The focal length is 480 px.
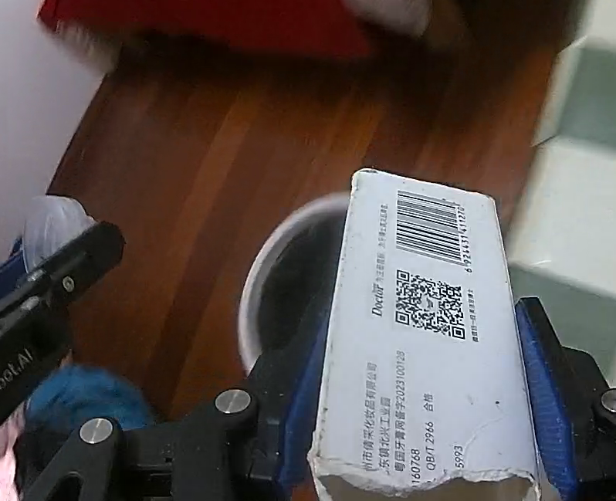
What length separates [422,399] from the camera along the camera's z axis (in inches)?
3.43

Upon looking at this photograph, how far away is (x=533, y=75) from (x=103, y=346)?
124.7 centimetres

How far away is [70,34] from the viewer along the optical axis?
153.4 centimetres

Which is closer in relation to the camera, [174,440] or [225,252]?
[174,440]

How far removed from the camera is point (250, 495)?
0.232ft

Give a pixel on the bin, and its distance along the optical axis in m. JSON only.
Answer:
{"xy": [289, 258], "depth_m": 0.590}

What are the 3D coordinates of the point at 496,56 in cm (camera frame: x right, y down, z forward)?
(34.2, -36.1, 78.4)

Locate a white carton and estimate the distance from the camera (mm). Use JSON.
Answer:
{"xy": [428, 359], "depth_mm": 94}

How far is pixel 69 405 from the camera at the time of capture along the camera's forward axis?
84.8 cm

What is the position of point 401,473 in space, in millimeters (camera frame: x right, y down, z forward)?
(14, 39, 75)

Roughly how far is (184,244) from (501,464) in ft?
3.672

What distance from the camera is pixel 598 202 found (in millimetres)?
213

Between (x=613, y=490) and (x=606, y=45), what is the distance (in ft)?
0.902

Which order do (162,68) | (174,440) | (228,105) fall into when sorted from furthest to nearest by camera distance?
1. (162,68)
2. (228,105)
3. (174,440)

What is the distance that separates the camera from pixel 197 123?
4.223 ft

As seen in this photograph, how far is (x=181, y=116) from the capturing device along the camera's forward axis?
135.2cm

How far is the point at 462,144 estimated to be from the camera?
77.3 cm

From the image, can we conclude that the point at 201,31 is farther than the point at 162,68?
No

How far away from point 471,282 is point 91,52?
191.6 cm
